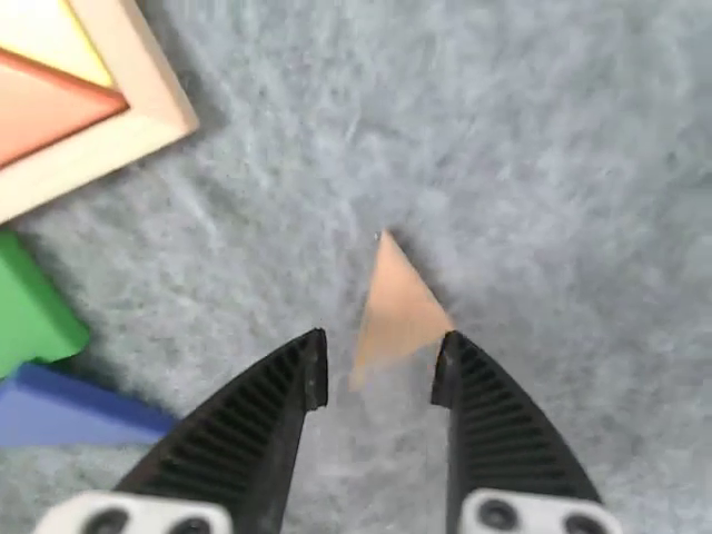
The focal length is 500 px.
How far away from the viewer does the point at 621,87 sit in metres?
0.119

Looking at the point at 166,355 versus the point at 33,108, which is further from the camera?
the point at 166,355

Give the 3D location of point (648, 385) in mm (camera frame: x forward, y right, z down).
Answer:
(159, 89, 37)

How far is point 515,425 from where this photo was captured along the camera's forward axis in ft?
0.313

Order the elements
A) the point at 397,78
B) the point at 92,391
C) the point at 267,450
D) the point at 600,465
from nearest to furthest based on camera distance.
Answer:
the point at 267,450 < the point at 397,78 < the point at 92,391 < the point at 600,465

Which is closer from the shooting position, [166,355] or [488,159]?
[488,159]

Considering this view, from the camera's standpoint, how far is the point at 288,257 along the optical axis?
135 mm

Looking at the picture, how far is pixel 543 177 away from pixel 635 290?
0.152 ft

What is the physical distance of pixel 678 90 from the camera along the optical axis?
0.393 feet

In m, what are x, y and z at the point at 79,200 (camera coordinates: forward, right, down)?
(0.127, -0.072, -0.017)

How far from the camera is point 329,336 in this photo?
0.146 meters

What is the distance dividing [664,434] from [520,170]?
0.107 meters

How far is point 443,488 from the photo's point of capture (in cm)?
17.4

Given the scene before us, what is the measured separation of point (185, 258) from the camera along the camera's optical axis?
0.134 m

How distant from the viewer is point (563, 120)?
0.402ft

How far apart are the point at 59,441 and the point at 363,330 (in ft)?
0.314

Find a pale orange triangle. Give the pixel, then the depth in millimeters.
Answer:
(395,309), 143 millimeters
